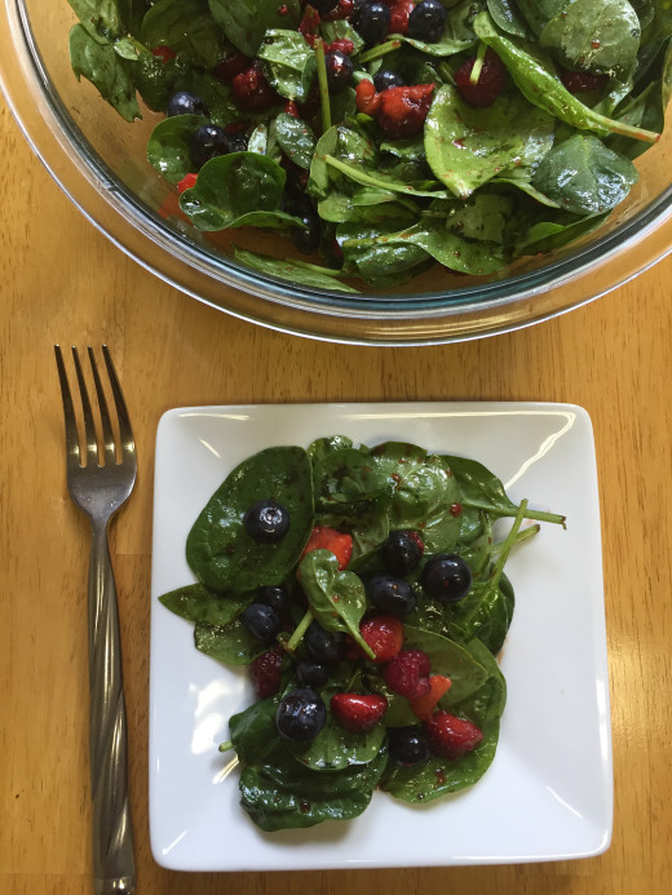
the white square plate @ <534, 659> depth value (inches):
17
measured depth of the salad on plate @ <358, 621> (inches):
16
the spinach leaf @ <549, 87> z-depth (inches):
15
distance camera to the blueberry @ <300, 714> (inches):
16
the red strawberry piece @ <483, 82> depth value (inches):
16
